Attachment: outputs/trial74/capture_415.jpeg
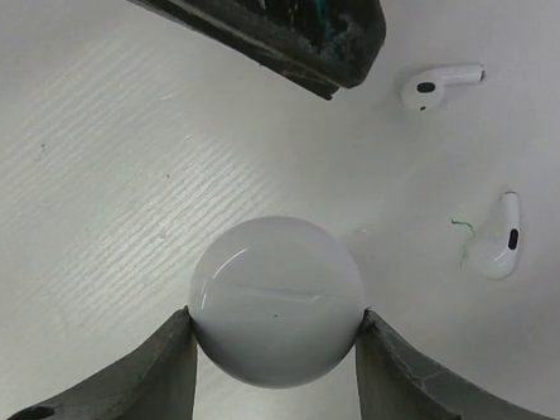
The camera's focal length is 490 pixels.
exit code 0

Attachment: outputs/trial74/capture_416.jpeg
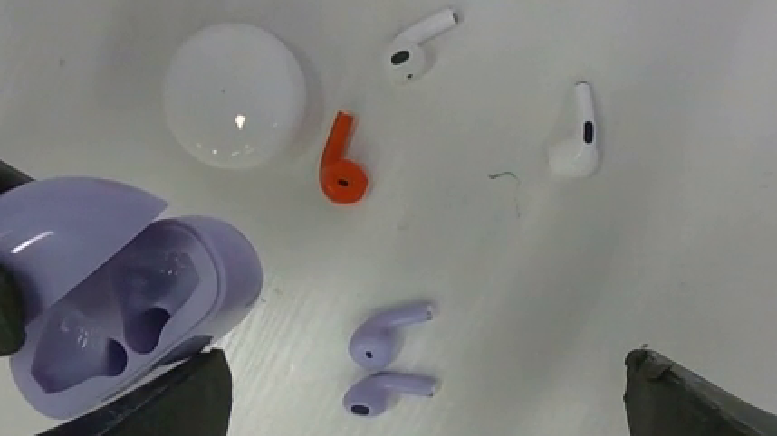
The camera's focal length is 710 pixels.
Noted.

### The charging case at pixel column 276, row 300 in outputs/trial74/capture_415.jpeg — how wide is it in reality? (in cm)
I'd say 4.7 cm.

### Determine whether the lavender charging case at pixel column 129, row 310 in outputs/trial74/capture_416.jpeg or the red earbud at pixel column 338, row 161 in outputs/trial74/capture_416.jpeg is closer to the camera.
The lavender charging case, I think.

